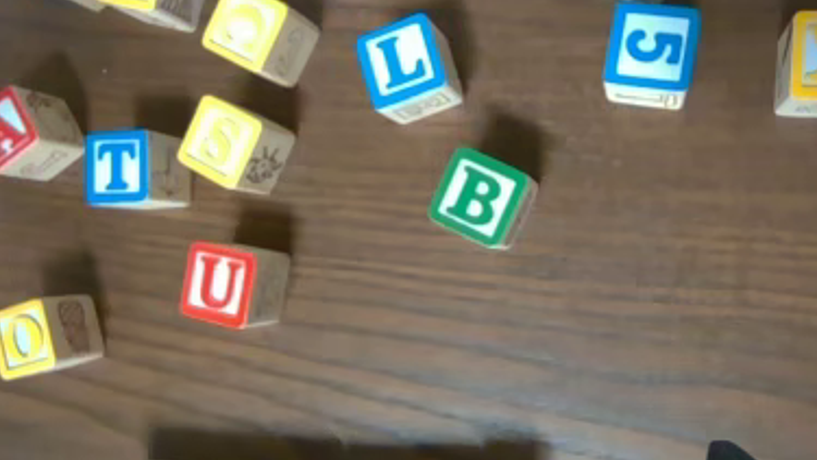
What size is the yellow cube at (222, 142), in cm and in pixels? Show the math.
Actual size ≈ 3.9 cm
Edge pixels: (190, 128), (281, 169)
Size in pixels = sqrt((281 - 190)^2 + (169 - 128)^2) = 100 px
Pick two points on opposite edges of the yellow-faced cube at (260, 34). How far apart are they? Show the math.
Actual size ≈ 3.0 cm
Edge pixels: (244, 68), (278, 0)
Size in pixels = sqrt((278 - 244)^2 + (68 - 0)^2) = 76 px
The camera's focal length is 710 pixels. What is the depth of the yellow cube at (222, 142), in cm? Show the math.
Distance from the camera = focal length * actual size / size in pixels = 710 * 3.9 / 100 = 27.7 cm
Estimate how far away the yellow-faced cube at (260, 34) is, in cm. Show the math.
Distance from the camera = focal length * actual size / size in pixels = 710 * 3.0 / 76 = 28.0 cm
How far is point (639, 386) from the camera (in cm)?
28.0
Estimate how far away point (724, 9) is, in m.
0.274
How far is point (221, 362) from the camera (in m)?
0.318
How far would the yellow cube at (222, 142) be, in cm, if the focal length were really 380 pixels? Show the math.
Distance from the camera = focal length * actual size / size in pixels = 380 * 3.9 / 100 = 14.8 cm
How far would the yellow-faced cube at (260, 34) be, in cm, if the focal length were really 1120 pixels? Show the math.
Distance from the camera = focal length * actual size / size in pixels = 1120 * 3.0 / 76 = 44.2 cm
